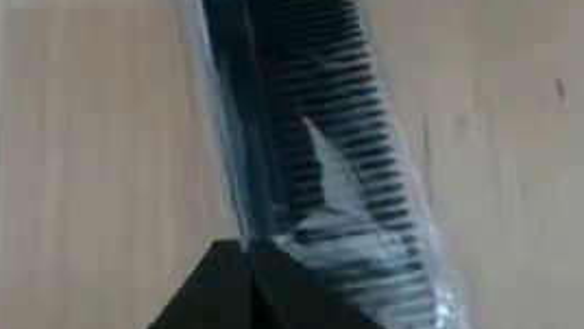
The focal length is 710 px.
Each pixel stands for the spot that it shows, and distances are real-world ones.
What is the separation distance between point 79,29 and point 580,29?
0.10 m

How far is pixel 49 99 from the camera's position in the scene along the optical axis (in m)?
0.14

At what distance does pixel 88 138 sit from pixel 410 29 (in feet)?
0.21

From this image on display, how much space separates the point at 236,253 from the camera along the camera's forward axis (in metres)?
0.10

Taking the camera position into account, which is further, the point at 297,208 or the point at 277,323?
the point at 297,208

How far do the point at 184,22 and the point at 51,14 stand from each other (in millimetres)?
29

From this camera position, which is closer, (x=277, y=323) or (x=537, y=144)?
(x=277, y=323)

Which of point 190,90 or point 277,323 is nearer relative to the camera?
point 277,323

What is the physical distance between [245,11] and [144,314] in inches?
2.39

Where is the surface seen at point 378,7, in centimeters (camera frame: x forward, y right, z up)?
(14.0, 1.6, 3.0)

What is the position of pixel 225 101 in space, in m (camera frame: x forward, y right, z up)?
(0.134, -0.013, 0.012)

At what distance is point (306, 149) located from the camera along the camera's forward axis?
130 millimetres

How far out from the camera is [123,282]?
127 mm

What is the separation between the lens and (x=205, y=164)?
0.434ft

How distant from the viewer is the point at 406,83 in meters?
0.14

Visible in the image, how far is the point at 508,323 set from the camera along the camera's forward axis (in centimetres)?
12.3

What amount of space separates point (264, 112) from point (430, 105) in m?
0.03

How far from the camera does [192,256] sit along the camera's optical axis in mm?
128

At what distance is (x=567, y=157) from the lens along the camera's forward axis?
131 millimetres

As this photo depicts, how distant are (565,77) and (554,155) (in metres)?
0.01

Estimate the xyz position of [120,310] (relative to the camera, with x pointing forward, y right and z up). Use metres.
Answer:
(0.125, -0.031, -0.026)
